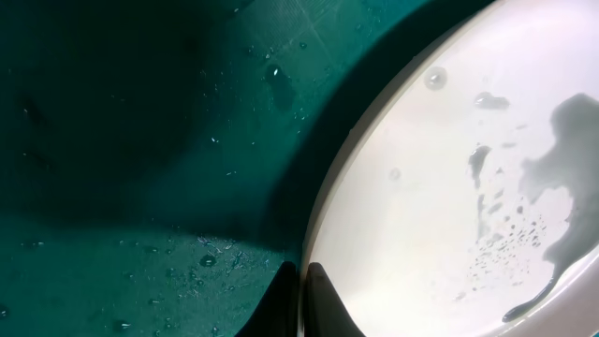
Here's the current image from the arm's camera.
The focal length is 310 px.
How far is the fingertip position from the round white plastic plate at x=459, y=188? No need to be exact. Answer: 67 millimetres
